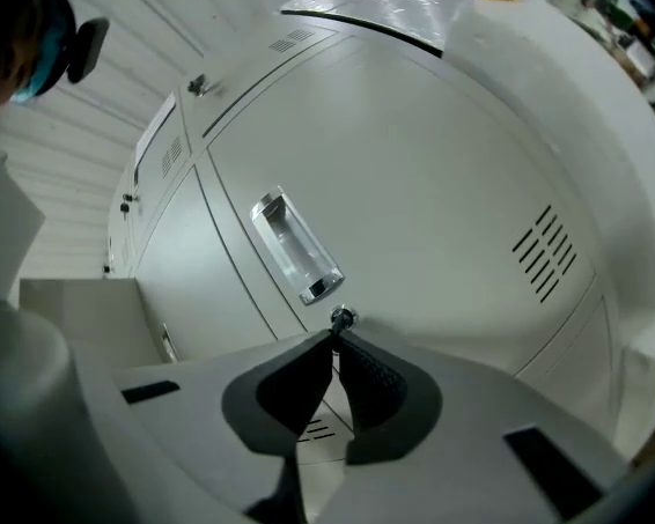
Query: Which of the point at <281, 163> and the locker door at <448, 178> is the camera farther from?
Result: The point at <281, 163> is the farther one.
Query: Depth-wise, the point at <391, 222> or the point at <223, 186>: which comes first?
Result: The point at <391, 222> is closer to the camera.
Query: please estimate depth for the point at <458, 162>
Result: It's about 10.7 centimeters away.
